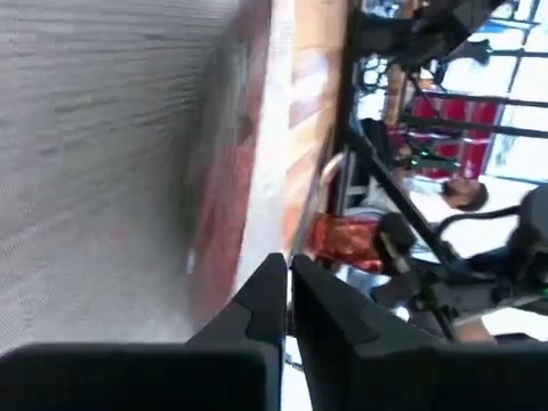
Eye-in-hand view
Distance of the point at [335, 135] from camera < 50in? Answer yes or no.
yes
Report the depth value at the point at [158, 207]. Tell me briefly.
8.8in.
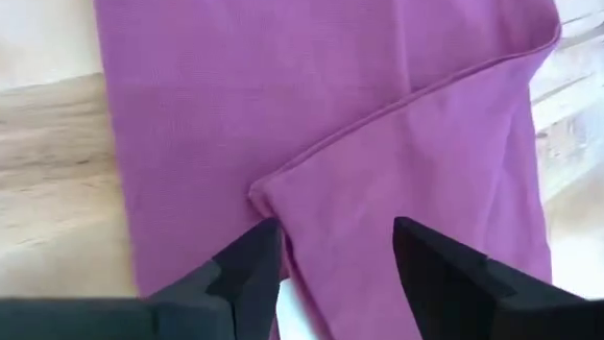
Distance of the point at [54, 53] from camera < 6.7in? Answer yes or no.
yes
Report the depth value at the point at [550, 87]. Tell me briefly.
8.6in.
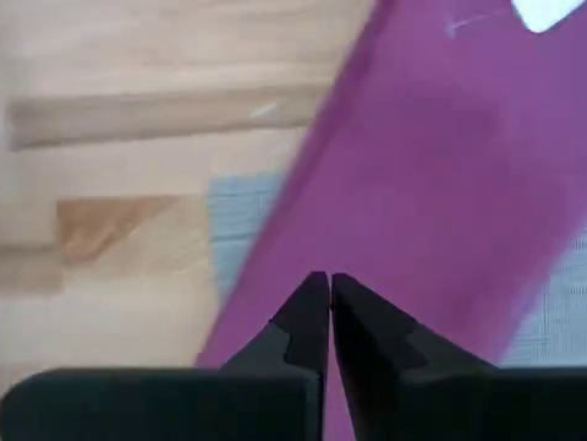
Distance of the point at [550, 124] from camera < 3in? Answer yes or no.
no
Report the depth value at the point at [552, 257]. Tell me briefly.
6.5in.
